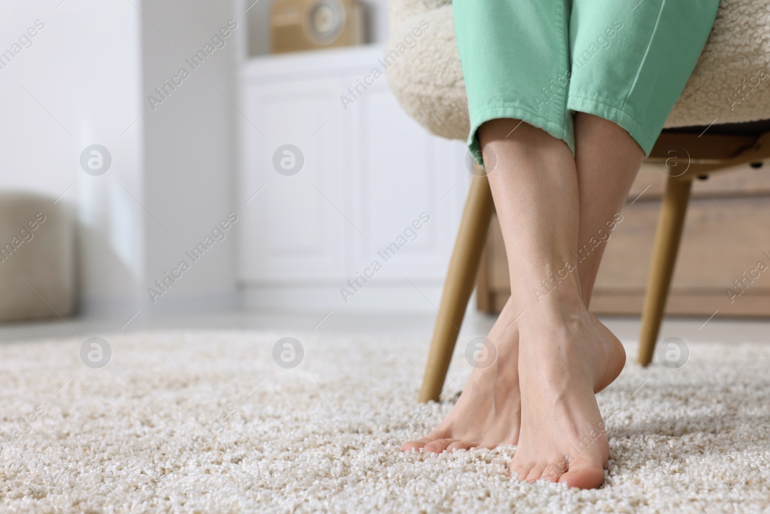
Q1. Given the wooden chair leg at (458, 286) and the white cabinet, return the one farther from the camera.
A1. The white cabinet

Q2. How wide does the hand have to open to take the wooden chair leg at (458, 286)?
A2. 0.1 feet

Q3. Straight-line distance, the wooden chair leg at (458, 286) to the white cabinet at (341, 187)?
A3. 6.2 feet

